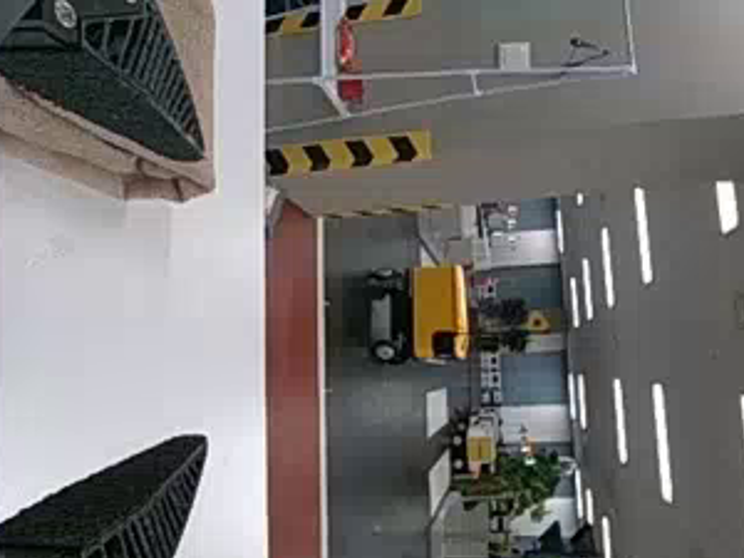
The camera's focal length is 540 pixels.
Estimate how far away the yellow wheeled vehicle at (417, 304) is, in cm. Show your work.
Physical size: about 71.7 cm
Edge pixels: (415, 268), (421, 357)
Size in pixels = sqrt((421 - 415)^2 + (357 - 268)^2) = 89 px
Depth = focal length * physical size / size in pixels = 540 * 71.7 / 89 = 435.0 cm
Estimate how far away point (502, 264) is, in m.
10.587
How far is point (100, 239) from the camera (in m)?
0.391
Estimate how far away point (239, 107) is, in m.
0.605
